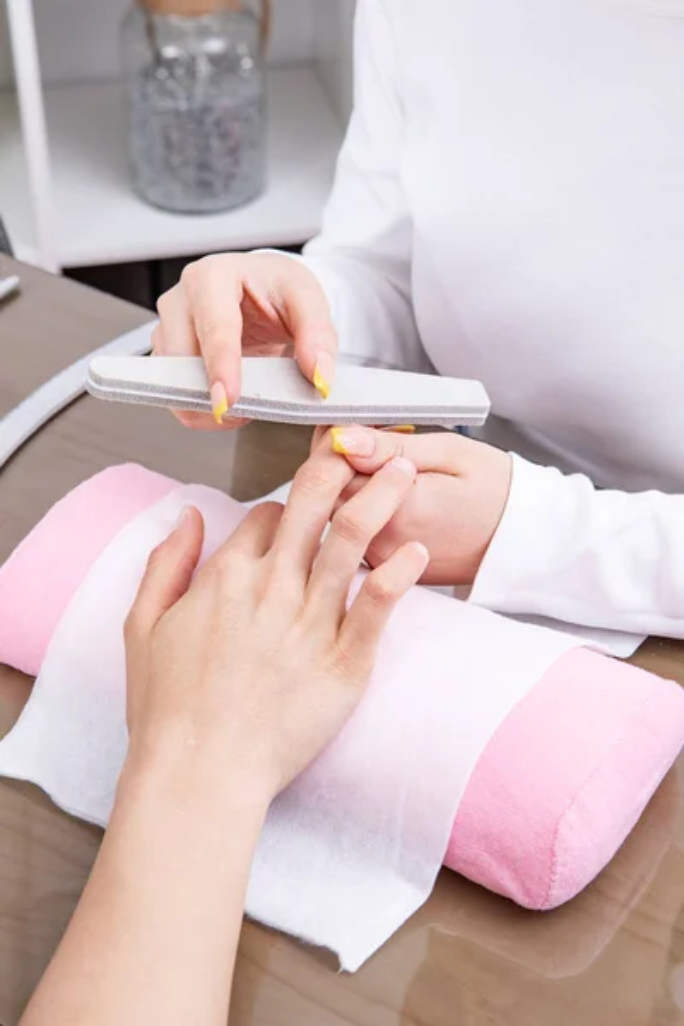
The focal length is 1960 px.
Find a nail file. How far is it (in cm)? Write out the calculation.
Location: (293, 390)
Endpoints: (88, 377), (488, 404)
Size in the image = √((488 - 88)² + (404 - 377)²) = 401 px
Physical size ≈ 17.3 cm
Depth = focal length · physical size / size in the image = 1960 · 17.3 / 401 = 84.6 cm
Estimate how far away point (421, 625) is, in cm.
81.0
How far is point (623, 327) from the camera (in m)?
0.94
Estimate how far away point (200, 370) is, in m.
0.85
